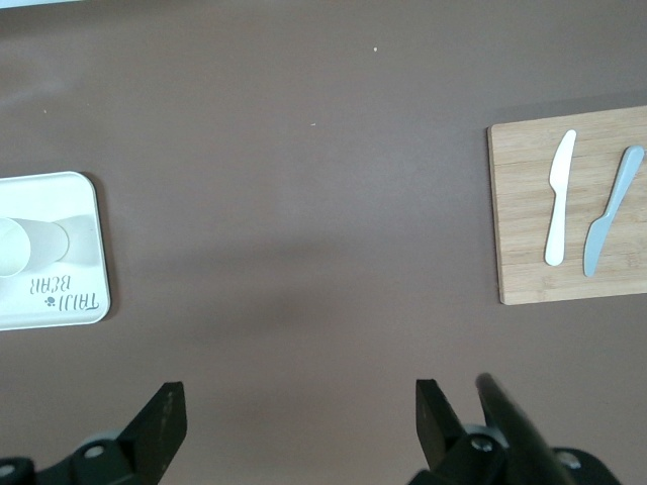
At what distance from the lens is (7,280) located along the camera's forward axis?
57.7 cm

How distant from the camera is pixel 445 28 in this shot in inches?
19.87

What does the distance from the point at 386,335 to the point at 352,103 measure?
321 millimetres

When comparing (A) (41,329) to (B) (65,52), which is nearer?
(B) (65,52)

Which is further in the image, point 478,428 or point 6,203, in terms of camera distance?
point 6,203

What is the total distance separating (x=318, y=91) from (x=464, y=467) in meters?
0.503

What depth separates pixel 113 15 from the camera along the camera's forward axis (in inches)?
20.97

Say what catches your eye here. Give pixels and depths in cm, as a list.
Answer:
- tray (94, 244): 56.1 cm

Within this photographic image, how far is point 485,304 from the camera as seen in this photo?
532mm

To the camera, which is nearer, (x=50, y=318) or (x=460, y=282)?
(x=460, y=282)

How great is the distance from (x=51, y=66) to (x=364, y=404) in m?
0.652

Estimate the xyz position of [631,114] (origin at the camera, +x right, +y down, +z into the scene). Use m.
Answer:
(0.382, -0.162, 0.485)

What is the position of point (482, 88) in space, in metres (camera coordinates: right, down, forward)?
(0.205, -0.204, 0.508)

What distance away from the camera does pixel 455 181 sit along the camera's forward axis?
1.709 feet

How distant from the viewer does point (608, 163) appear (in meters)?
0.491

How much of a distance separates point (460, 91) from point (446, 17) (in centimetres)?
9.6

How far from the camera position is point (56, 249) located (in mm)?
540

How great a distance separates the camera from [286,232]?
543 mm
